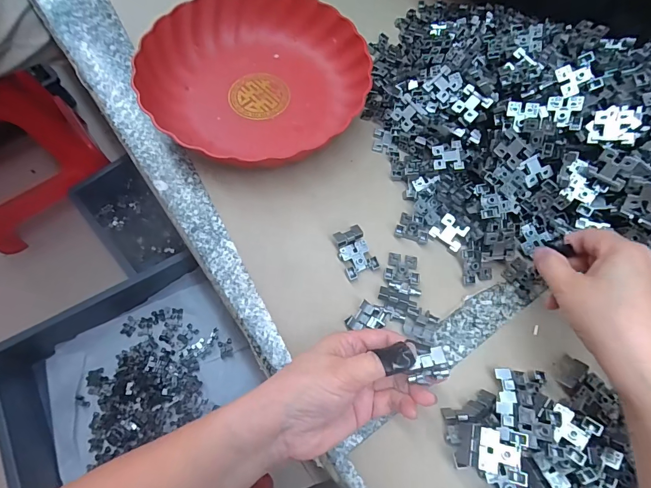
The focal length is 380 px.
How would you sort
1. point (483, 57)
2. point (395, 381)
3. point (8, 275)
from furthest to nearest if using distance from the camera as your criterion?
point (8, 275) > point (483, 57) > point (395, 381)

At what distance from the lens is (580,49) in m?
0.355

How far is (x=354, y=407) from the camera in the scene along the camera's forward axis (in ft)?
0.915

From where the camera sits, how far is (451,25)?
464mm

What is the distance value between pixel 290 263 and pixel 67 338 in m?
0.858

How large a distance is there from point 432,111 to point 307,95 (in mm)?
149

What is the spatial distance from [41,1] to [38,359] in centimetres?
78.7

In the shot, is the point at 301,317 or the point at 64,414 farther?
the point at 64,414

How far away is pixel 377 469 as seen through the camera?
29.3 cm

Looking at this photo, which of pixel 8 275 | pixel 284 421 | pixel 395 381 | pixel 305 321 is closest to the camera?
pixel 284 421

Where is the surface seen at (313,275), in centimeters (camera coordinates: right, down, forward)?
(-1.1, 3.0, 35.7)

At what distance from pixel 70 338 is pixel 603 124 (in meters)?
1.123

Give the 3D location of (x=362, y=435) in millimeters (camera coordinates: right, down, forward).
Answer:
(30, 153, 302)

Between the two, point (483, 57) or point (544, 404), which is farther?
point (483, 57)

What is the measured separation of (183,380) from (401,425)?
29.36 inches

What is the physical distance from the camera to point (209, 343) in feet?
3.108

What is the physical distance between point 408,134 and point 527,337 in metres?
0.230

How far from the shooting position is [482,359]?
329 millimetres

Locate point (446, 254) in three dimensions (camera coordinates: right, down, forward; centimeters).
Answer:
(11.9, 1.0, 36.9)

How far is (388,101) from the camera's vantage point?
428 millimetres

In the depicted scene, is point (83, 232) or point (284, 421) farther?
point (83, 232)

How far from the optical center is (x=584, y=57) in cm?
33.9

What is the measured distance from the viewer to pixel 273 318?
0.335m
